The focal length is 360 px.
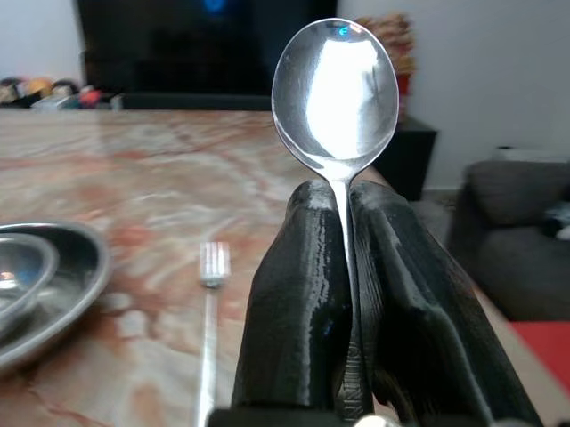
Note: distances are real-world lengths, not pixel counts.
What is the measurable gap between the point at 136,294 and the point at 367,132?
0.268 metres

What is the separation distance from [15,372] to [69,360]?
0.031 m

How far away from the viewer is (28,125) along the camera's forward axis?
2.698ft

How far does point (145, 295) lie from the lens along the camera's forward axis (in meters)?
0.312

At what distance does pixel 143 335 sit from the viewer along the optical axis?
0.272 meters

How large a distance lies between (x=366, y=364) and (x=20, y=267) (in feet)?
1.014

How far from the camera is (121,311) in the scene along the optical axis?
294mm

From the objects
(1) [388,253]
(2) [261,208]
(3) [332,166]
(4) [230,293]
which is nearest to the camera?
(1) [388,253]

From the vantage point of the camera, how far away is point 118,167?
571 millimetres

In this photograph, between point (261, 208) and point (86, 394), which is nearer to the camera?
point (86, 394)

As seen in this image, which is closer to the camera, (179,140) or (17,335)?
(17,335)

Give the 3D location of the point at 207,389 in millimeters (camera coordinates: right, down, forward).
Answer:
(-51, 116, 235)

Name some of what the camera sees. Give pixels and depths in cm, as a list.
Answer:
- spoon (336, 93): 11.9 cm

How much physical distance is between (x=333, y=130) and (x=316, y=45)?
1.17 inches

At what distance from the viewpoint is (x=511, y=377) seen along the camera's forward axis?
0.197 feet

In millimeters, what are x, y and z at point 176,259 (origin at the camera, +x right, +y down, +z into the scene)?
(-109, 48, 360)

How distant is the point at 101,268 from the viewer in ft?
0.893

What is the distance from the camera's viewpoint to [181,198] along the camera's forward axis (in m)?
0.481
